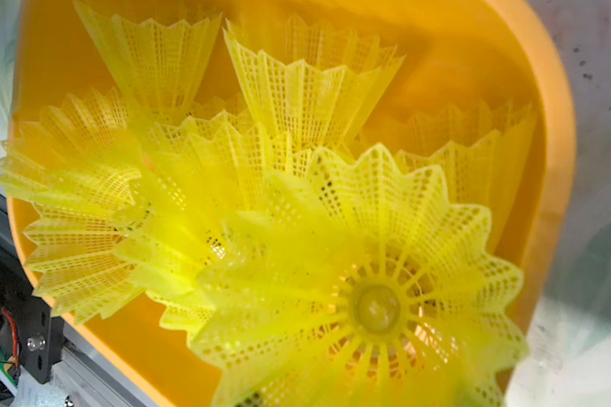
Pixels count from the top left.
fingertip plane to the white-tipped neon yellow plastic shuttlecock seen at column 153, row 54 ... 5.2 inches.
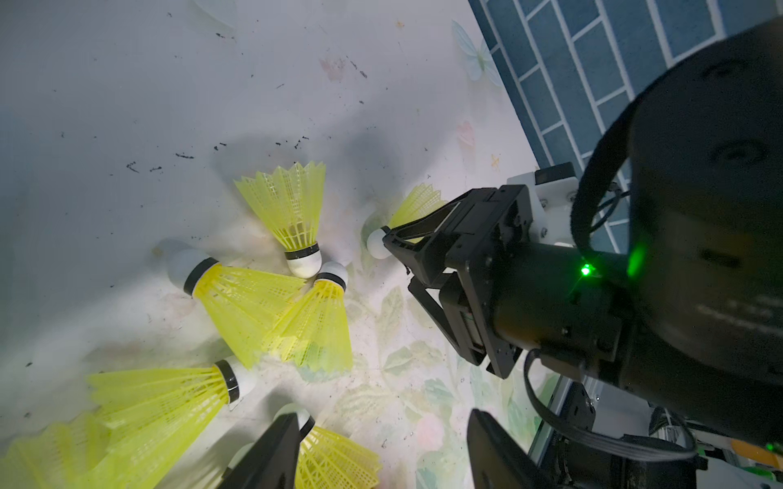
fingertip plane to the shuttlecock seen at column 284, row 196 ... 4.7 inches.
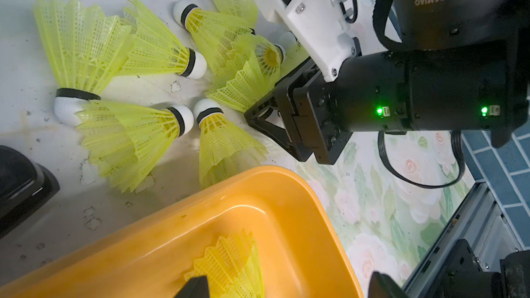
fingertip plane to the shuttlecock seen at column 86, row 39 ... 5.0 inches.
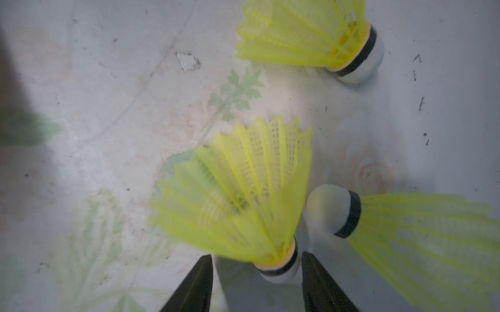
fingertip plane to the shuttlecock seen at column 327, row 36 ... 1.7 inches.
